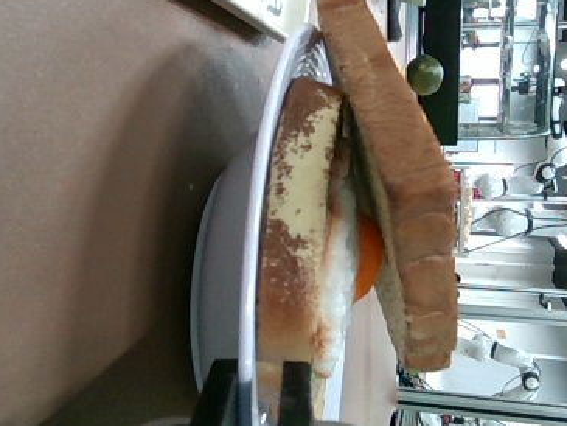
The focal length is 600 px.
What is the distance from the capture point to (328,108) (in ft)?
0.622

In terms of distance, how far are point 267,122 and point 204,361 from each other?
75 millimetres

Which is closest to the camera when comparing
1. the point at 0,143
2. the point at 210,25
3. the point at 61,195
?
the point at 0,143

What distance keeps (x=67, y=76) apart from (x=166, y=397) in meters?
0.113

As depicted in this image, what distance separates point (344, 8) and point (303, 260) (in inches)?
4.35

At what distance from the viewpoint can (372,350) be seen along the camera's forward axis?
820mm

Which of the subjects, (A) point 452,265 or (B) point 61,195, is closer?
(B) point 61,195

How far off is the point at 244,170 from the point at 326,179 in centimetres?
2.7

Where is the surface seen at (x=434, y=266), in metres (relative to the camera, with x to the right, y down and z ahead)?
(0.043, 0.015, 0.172)

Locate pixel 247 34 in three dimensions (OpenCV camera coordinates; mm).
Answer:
(-16, -81, 271)

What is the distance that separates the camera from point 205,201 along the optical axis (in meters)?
0.229

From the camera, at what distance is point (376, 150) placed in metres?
0.174

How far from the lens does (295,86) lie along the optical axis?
7.68 inches

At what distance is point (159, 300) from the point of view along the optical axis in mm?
195

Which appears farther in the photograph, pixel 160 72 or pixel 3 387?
pixel 160 72

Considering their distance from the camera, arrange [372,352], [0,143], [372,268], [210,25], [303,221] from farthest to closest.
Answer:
[372,352] → [210,25] → [372,268] → [303,221] → [0,143]

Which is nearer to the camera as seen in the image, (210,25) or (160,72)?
(160,72)

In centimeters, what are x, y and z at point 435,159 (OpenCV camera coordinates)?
(4.3, -1.5, 16.8)

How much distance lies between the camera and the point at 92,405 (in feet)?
0.526

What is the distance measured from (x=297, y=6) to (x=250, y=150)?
15.8cm

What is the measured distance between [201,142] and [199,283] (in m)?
0.059

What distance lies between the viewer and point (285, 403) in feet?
0.459

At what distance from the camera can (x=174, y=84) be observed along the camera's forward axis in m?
0.199
